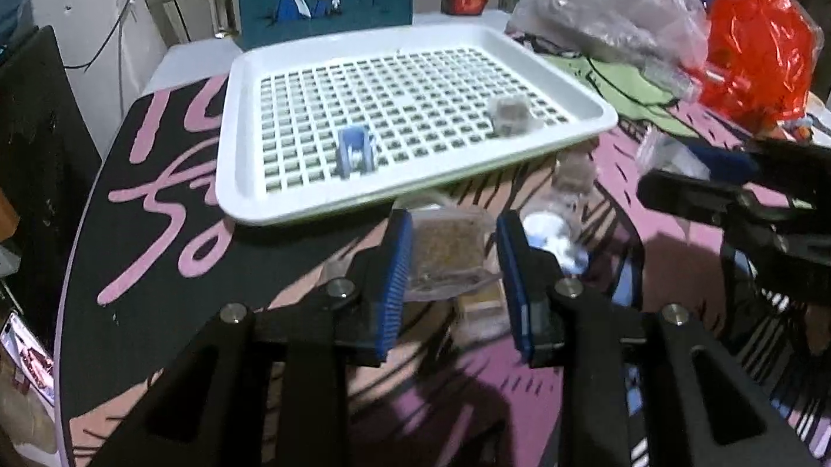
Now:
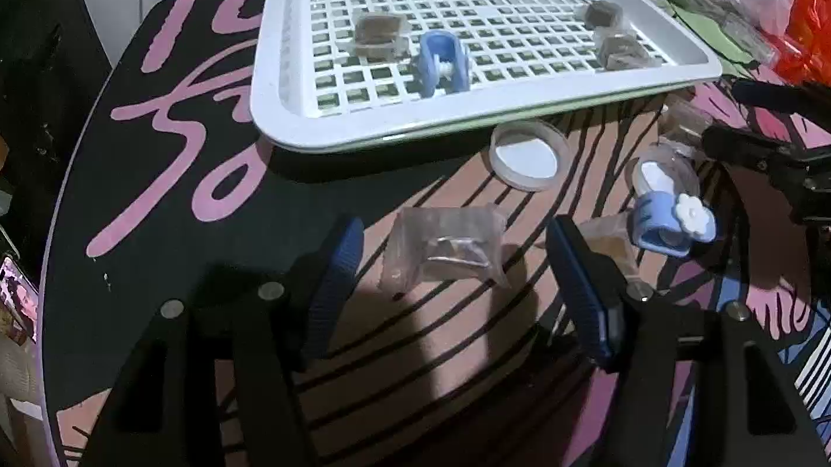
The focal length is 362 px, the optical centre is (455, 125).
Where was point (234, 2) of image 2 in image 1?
[201, 102]
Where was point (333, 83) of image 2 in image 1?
[277, 172]
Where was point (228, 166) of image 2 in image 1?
[203, 237]
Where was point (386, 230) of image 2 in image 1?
[314, 280]
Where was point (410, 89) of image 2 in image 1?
[333, 173]
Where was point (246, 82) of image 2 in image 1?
[213, 173]
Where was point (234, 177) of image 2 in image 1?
[208, 244]
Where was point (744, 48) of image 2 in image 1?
[664, 88]
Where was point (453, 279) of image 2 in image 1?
hidden
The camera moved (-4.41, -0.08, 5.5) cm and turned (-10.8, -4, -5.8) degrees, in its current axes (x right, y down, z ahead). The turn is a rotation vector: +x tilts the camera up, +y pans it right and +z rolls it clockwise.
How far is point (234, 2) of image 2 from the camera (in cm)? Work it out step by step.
Match in image 1: (201, 102)
Lens distortion: too large to triangulate
Depth by eye ≈ 26.9 cm
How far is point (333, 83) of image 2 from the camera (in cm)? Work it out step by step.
Match in image 1: (277, 172)
Lens distortion: too large to triangulate
Depth by eye ≈ 19.1 cm
